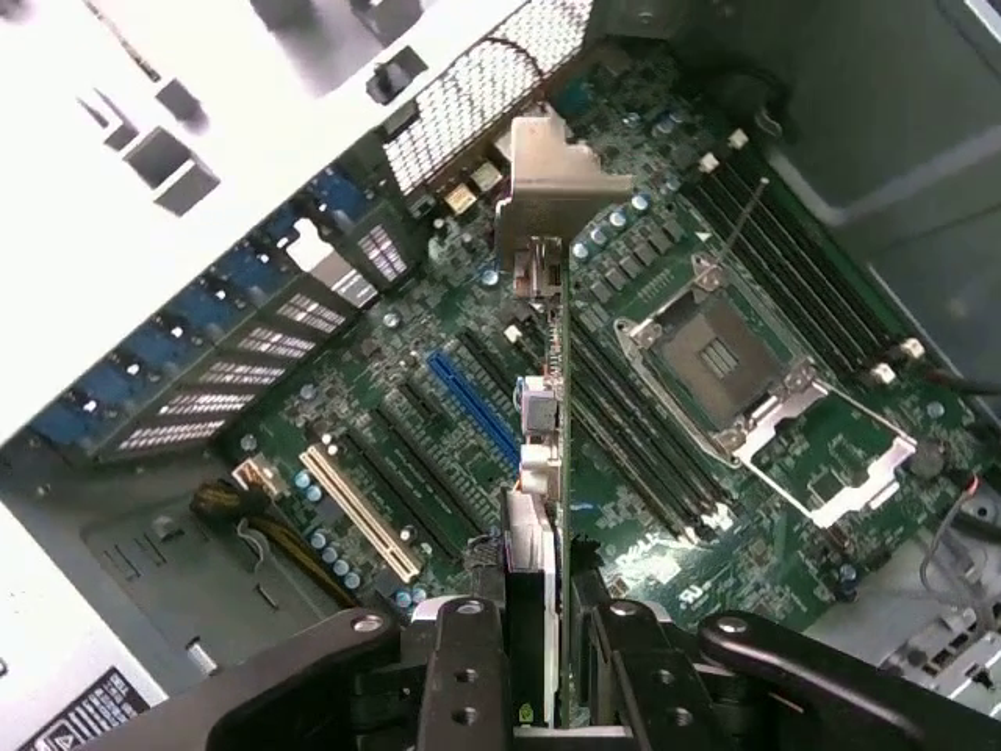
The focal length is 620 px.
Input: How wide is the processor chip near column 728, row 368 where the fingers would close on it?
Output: 2.2 inches
